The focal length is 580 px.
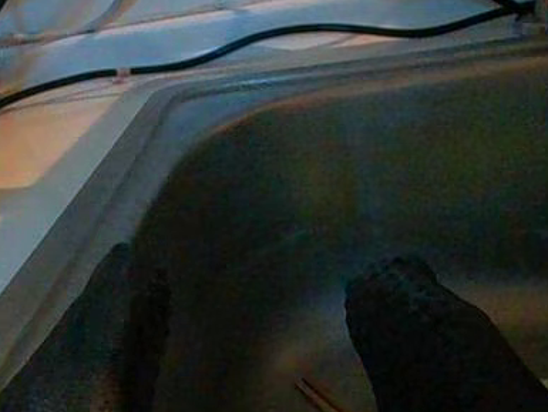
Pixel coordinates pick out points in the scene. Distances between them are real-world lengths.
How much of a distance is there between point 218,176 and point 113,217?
84mm

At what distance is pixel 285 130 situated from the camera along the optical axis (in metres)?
0.31

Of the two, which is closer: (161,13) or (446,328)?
(446,328)

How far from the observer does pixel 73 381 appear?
61 mm

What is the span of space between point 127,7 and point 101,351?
38.7 centimetres

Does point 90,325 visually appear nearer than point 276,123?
Yes

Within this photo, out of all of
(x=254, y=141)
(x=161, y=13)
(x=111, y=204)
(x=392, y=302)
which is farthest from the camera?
(x=161, y=13)

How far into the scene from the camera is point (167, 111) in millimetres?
307

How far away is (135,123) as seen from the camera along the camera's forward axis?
0.30 m

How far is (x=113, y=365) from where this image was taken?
64mm

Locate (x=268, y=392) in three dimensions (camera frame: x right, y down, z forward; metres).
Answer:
(-0.004, 0.101, 0.300)

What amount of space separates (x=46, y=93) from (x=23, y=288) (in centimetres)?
26.4

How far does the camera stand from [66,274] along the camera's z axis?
0.556 feet

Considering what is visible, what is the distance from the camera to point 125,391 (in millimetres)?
64

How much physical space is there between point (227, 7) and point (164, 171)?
0.19m

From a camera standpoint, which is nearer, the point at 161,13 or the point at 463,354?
the point at 463,354

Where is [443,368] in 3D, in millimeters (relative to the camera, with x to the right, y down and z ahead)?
(21, 21, 73)

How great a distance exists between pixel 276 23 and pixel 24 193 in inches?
8.76

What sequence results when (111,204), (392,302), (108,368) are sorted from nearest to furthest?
(108,368) → (392,302) → (111,204)

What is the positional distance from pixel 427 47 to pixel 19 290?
0.909 feet

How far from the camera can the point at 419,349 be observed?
79mm

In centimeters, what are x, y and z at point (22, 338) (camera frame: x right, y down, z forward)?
(-6.7, 3.5, 14.3)

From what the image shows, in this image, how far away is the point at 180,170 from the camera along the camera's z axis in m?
0.26
